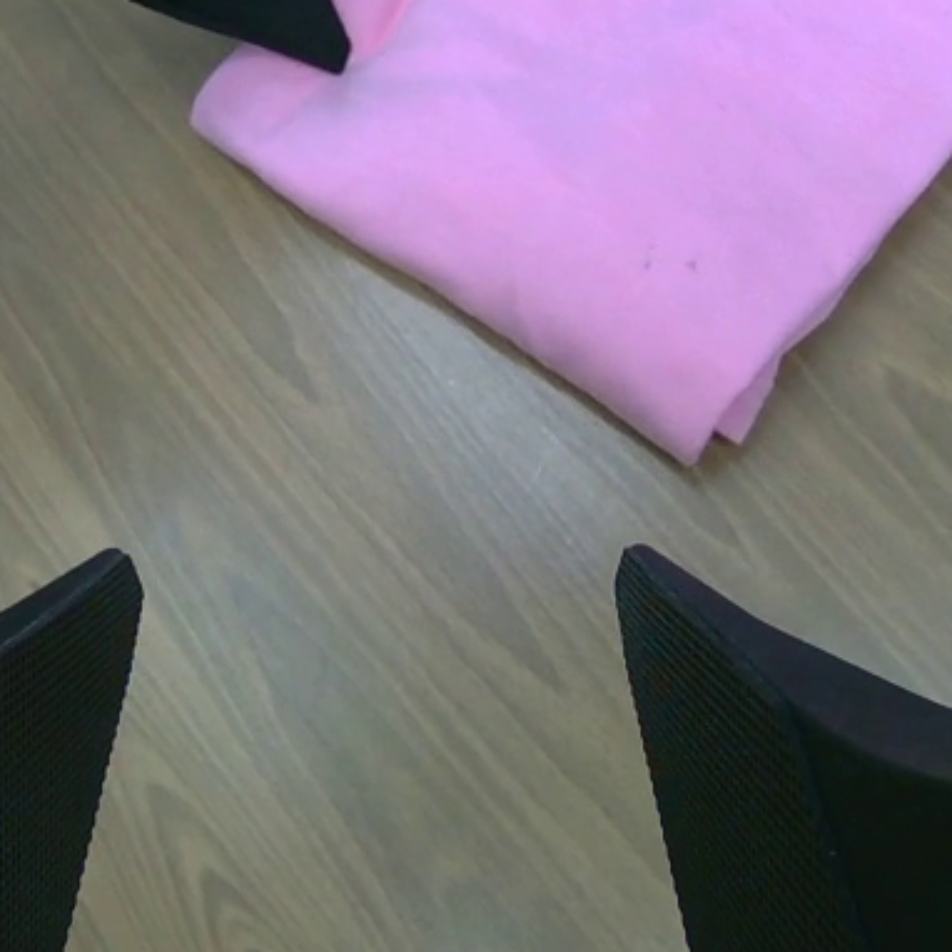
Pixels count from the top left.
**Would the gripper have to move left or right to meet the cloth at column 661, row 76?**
Right.

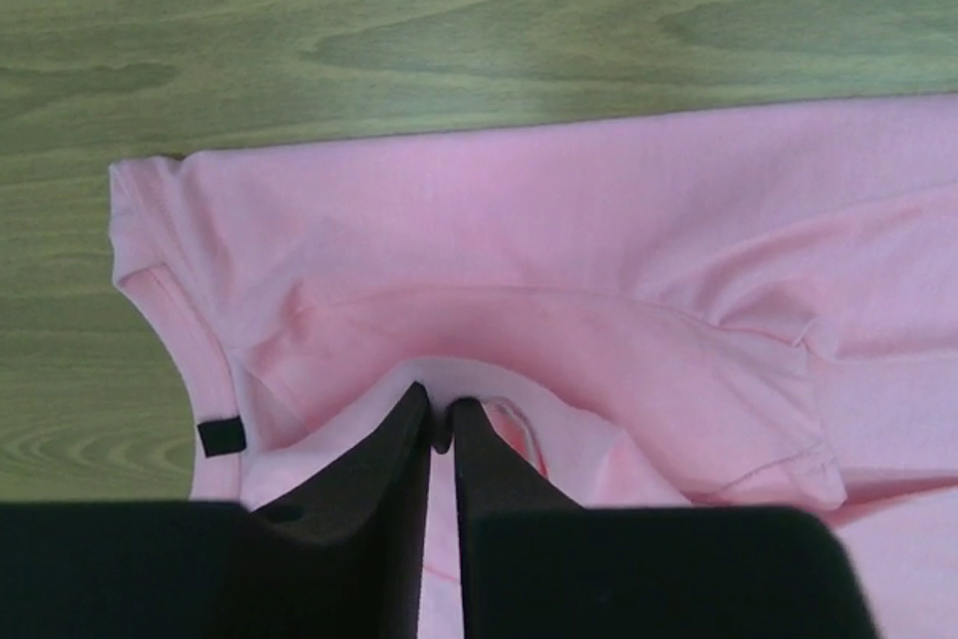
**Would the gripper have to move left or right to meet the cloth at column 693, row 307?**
Right.

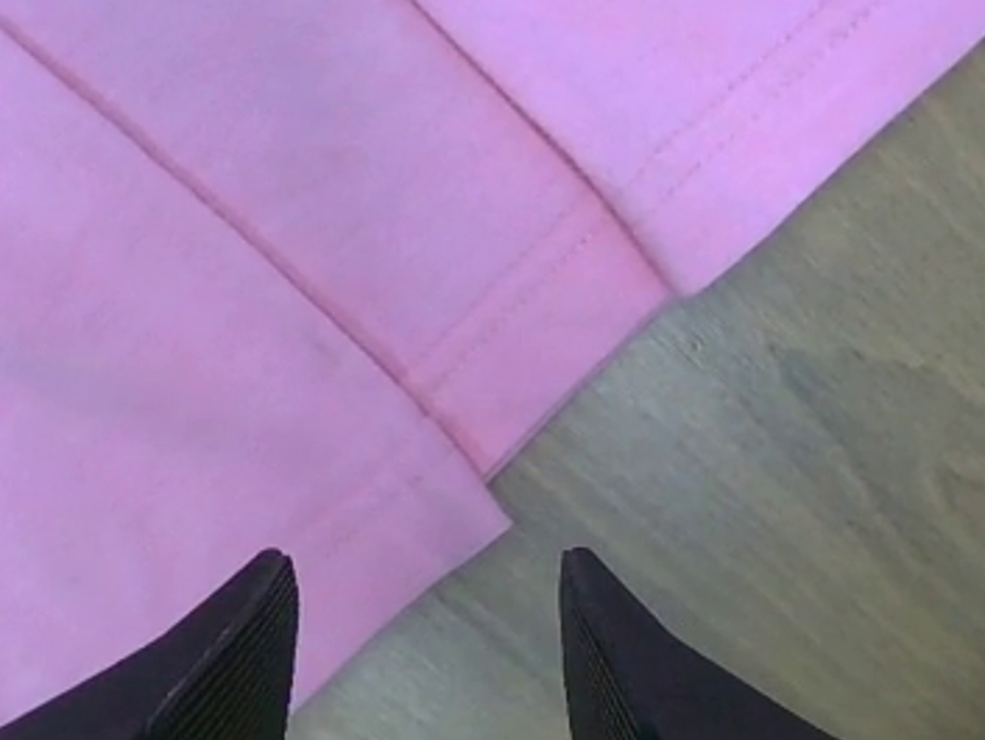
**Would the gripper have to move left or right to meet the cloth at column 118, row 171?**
Left.

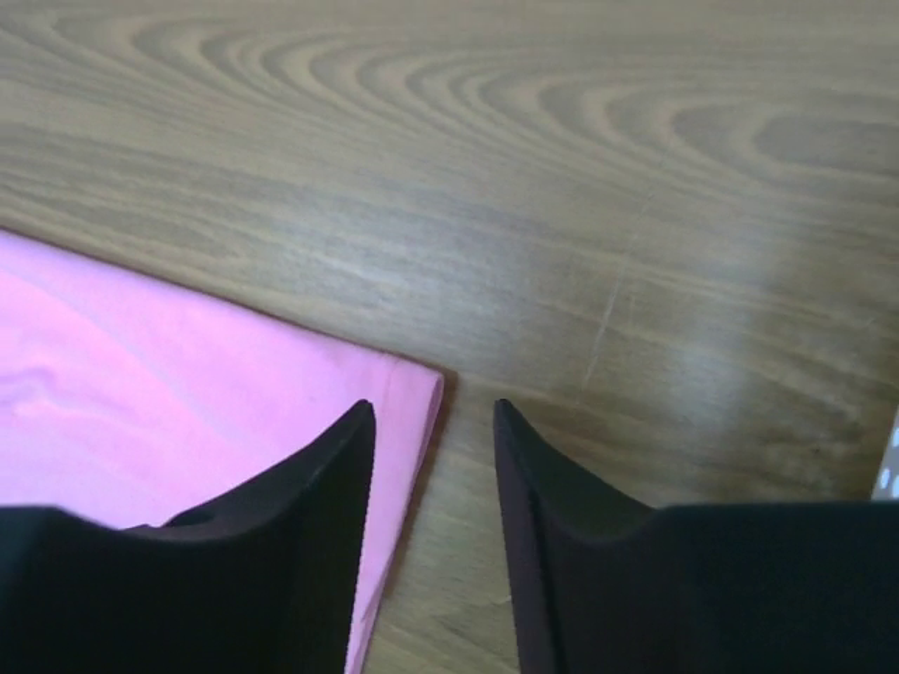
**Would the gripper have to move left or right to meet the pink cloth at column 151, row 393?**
Left.

